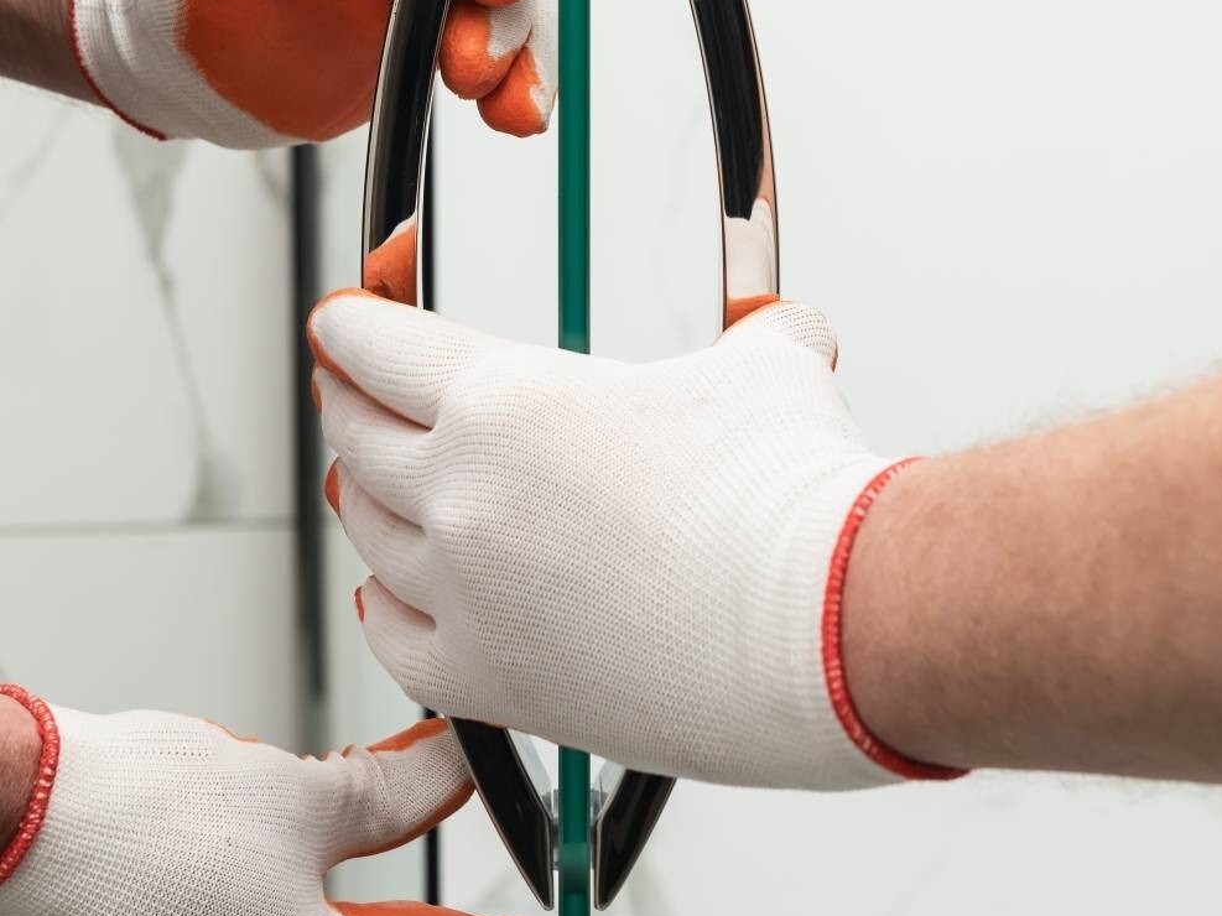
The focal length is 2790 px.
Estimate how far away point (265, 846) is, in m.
0.673
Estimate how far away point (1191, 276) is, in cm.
99.4
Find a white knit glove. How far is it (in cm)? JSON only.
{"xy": [609, 540], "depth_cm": 61.1}
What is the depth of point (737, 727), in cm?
59.6
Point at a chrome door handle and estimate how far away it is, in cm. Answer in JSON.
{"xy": [409, 130], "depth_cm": 61.6}
